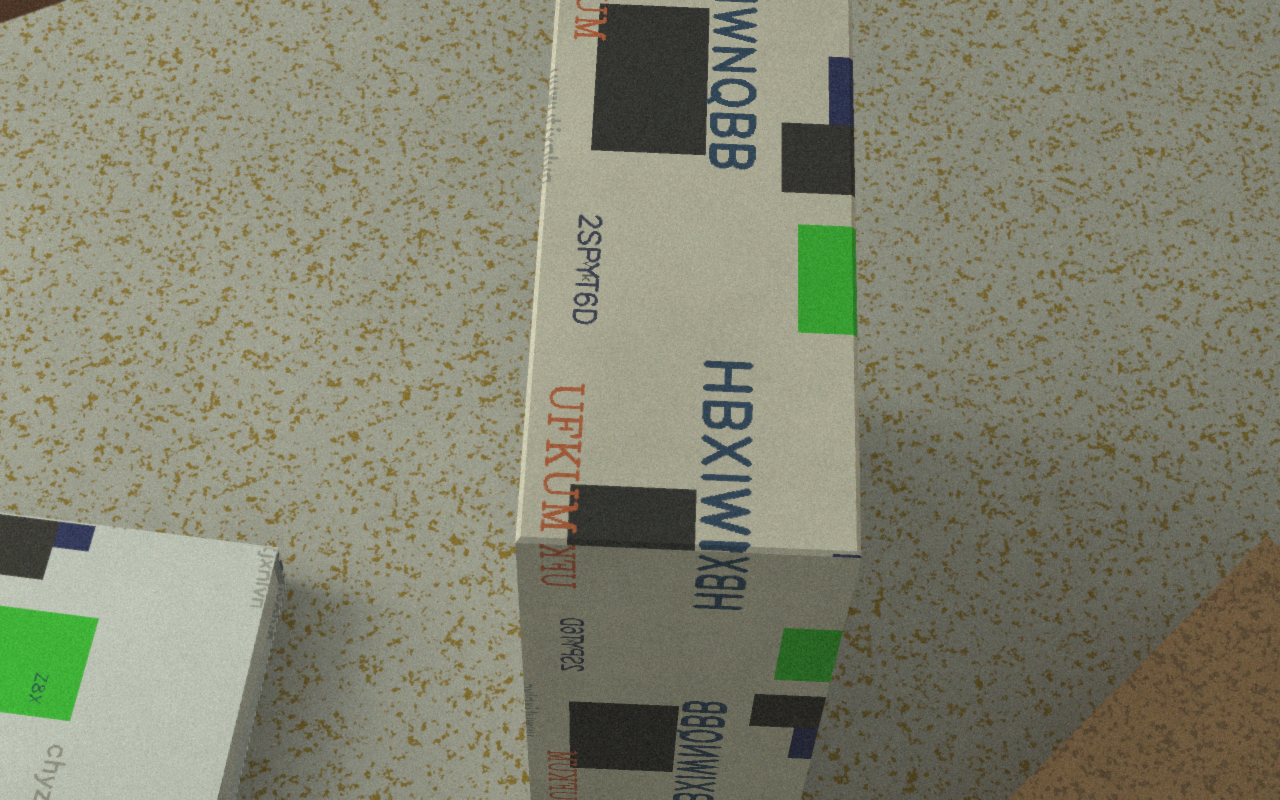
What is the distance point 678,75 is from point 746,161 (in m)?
0.023

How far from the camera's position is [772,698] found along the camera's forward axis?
0.397 metres

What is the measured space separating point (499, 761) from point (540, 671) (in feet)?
0.835

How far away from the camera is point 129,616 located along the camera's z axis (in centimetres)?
63.2

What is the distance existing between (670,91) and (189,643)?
301 millimetres

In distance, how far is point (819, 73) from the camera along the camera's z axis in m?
0.396

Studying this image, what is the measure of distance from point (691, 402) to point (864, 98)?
42.9 cm

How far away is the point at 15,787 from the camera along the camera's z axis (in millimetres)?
605

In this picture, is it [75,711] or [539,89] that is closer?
[75,711]

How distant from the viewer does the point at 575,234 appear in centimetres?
37.6

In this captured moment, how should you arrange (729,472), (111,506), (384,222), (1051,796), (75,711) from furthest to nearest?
(384,222) > (111,506) > (75,711) > (1051,796) > (729,472)

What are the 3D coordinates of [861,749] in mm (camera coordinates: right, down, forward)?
(66, 105, 641)

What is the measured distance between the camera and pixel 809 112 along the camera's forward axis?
0.391m

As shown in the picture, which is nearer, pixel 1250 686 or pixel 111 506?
pixel 1250 686

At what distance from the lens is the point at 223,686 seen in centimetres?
62.2

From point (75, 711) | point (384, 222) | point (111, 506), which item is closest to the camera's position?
point (75, 711)

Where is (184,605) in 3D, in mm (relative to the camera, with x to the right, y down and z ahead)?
(-135, 61, 634)

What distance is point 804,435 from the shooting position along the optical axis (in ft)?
1.169

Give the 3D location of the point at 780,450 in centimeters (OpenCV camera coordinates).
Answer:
(2.3, 0.8, 35.5)

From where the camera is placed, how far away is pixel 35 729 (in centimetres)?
61.4

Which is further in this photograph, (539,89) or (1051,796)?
(539,89)

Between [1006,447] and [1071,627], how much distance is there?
0.215ft

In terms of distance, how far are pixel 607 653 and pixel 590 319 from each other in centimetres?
6.1
